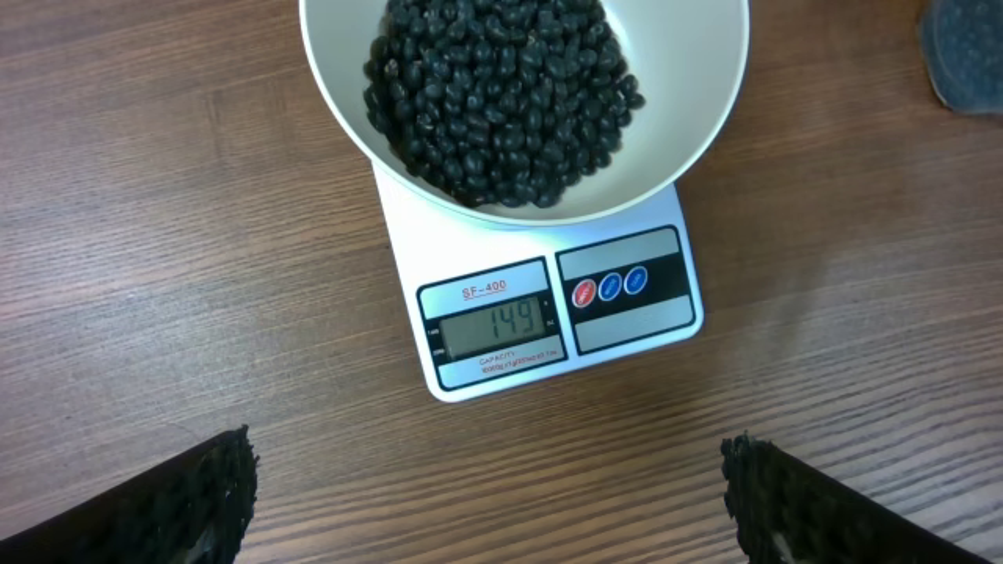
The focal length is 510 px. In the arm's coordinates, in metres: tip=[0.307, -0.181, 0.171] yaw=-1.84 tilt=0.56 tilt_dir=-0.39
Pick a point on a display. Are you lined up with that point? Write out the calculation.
Display: pixel (503, 323)
Where the gripper would land: (476, 382)
Offset right in the picture ≈ 0.014 m
Offset up in the picture ≈ 0.030 m
Picture right, in the arm's axes = (cos(yaw), sin(yaw)) = (cos(-1.84), sin(-1.84)) = (-0.266, -0.964)
Picture up, in the arm's axes = (-sin(yaw), cos(yaw)) = (0.964, -0.266)
Move = offset right · picture right + offset up · picture up = 0.014 · (-0.266, -0.964) + 0.030 · (0.964, -0.266) = (0.025, -0.021) m
Target = tip + move = (0.307, -0.181) + (0.025, -0.021) = (0.332, -0.202) m
Length of the move = √(0.025² + (-0.021)²) = 0.033 m
Lined up (within 0.02 m)? 0.033 ≥ 0.02, so no
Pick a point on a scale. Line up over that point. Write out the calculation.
Scale: pixel (541, 300)
Where the gripper would land: (476, 382)
Offset right in the picture ≈ 0.033 m
Offset up in the picture ≈ 0.042 m
Picture right, in the arm's axes = (cos(yaw), sin(yaw)) = (cos(-1.84), sin(-1.84)) = (-0.266, -0.964)
Picture up, in the arm's axes = (-sin(yaw), cos(yaw)) = (0.964, -0.266)
Move = offset right · picture right + offset up · picture up = 0.033 · (-0.266, -0.964) + 0.042 · (0.964, -0.266) = (0.032, -0.043) m
Target = tip + move = (0.307, -0.181) + (0.032, -0.043) = (0.339, -0.224) m
Length of the move = √(0.032² + (-0.043)²) = 0.054 m
Lined up before the move (within 0.02 m)? 0.054 ≥ 0.02, so no
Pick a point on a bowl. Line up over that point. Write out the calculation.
Bowl: pixel (684, 36)
Where the gripper would land: (476, 382)
Offset right in the picture ≈ 0.088 m
Offset up in the picture ≈ 0.157 m
Picture right, in the arm's axes = (cos(yaw), sin(yaw)) = (cos(-1.84), sin(-1.84)) = (-0.266, -0.964)
Picture up, in the arm's axes = (-sin(yaw), cos(yaw)) = (0.964, -0.266)
Move = offset right · picture right + offset up · picture up = 0.088 · (-0.266, -0.964) + 0.157 · (0.964, -0.266) = (0.128, -0.127) m
Target = tip + move = (0.307, -0.181) + (0.128, -0.127) = (0.435, -0.308) m
Length of the move = √(0.128² + (-0.127)²) = 0.180 m
Lined up before the move (within 0.02 m)? 0.180 ≥ 0.02, so no
